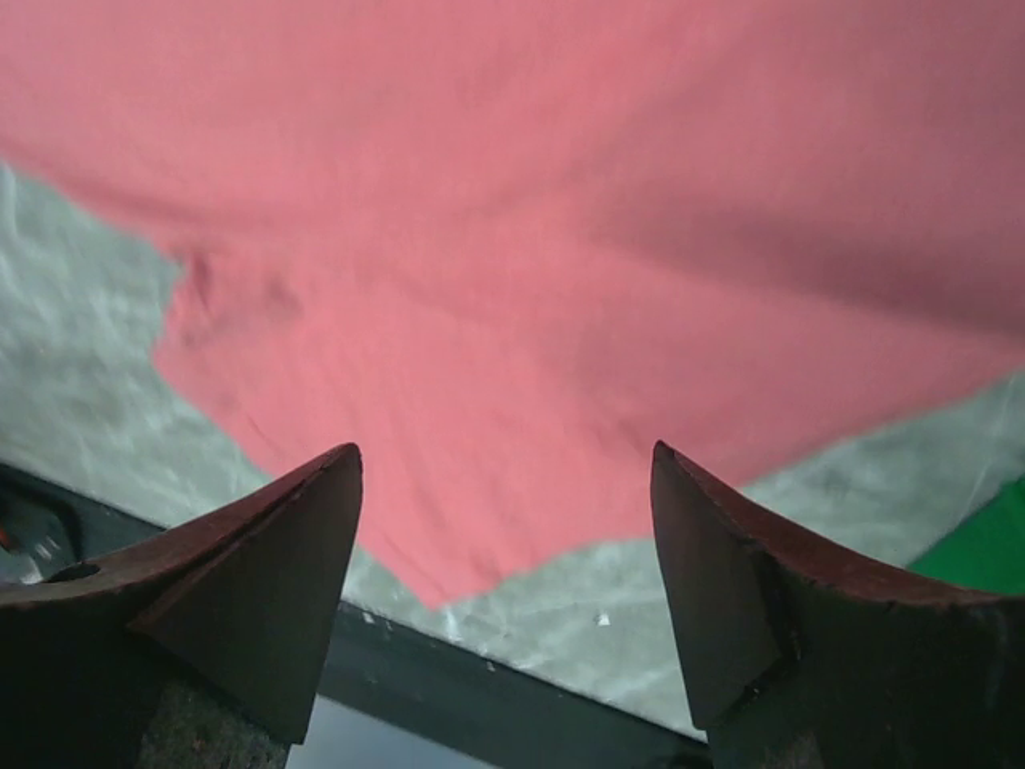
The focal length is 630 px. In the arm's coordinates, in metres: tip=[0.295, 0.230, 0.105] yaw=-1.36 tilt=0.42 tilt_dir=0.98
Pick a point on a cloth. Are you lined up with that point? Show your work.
Cloth: at (497, 244)
Where the gripper would land: (588, 298)
Error right in the image ≈ -0.032 m
Error up in the image ≈ 0.017 m
Image right, in the arm's axes = (cos(yaw), sin(yaw)) = (cos(-1.36), sin(-1.36)) = (0.209, -0.978)
Image up, in the arm's axes = (-sin(yaw), cos(yaw)) = (0.978, 0.209)
Move = error right × image right + error up × image up = -0.032 × (0.209, -0.978) + 0.017 × (0.978, 0.209) = (0.010, 0.035) m
New position = tip + move = (0.295, 0.230) + (0.010, 0.035) = (0.305, 0.265) m
Length of the move = √(0.010² + 0.035²) = 0.036 m
Lined up (within 0.02 m)? 0.036 ≥ 0.02, so no
